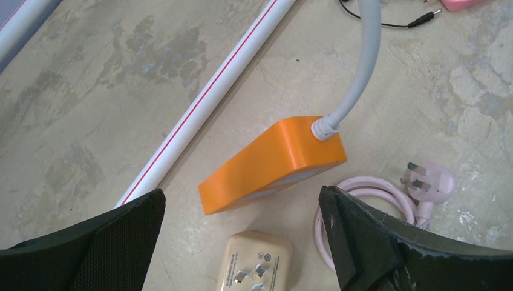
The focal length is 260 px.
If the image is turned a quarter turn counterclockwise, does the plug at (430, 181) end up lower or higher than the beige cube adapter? higher
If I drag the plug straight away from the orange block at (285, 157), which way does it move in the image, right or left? right
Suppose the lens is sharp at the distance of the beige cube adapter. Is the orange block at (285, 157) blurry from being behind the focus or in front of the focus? in front of the focus
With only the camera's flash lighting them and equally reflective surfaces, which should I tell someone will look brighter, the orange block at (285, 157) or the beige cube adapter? the orange block
